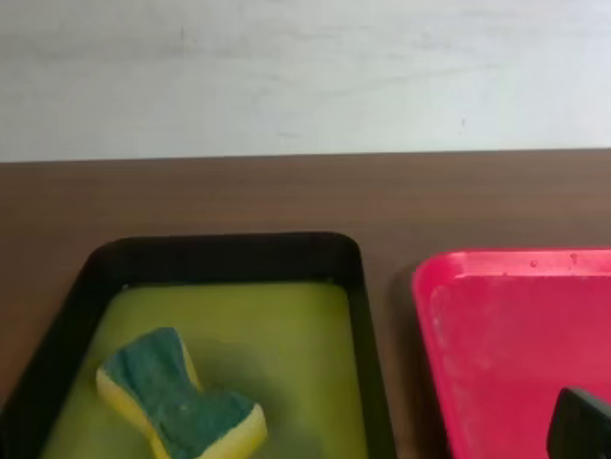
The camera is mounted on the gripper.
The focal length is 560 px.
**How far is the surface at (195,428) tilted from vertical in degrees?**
80 deg

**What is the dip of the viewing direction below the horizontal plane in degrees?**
30 deg

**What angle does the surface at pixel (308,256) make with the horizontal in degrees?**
84 deg

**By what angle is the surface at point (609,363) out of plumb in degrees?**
90 deg

